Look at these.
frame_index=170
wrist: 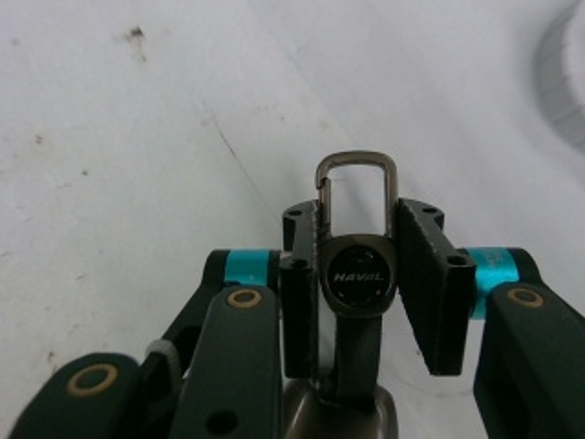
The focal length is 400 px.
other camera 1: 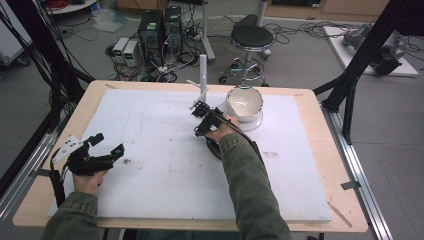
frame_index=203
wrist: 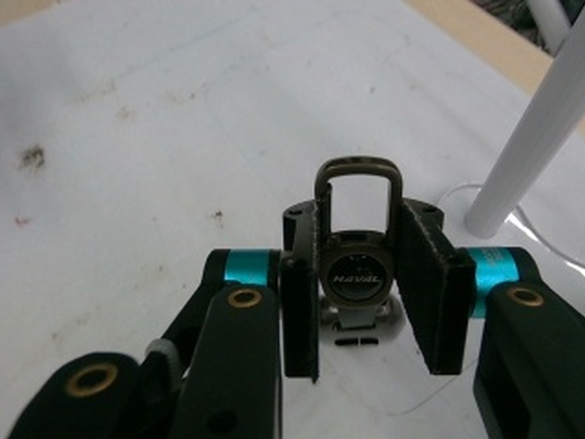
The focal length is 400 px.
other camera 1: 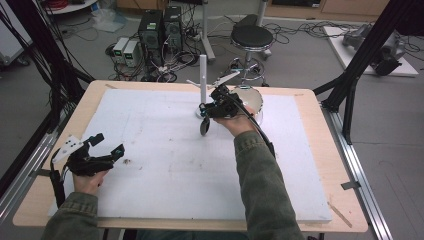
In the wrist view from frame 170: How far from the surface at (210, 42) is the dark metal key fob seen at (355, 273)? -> distance from the dark metal key fob seen at (355, 273) to the surface at (210, 42) is roughly 9.9 centimeters
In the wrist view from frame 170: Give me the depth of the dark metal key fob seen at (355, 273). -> The camera is separated from the dark metal key fob seen at (355, 273) by 8.5 centimeters.
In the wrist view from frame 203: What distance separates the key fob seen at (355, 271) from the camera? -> Looking through the camera, the key fob seen at (355, 271) is about 10.6 centimeters away.
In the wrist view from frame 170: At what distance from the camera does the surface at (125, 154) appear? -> Relative to the camera, the surface at (125, 154) sits at a depth of 13.8 centimeters.
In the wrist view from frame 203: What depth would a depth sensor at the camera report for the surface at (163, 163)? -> In camera coordinates, the surface at (163, 163) has a depth of 29.5 centimeters.
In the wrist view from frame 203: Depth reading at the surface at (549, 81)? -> The image puts the surface at (549, 81) at a depth of 14.5 centimeters.
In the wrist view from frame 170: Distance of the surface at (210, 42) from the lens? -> Relative to the camera, the surface at (210, 42) sits at a depth of 13.8 centimeters.
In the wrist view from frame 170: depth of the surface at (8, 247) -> The surface at (8, 247) is at a depth of 13.9 centimeters.
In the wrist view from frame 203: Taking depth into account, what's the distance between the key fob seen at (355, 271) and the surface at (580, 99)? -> The 3D distance between the key fob seen at (355, 271) and the surface at (580, 99) comes to 11.3 centimeters.
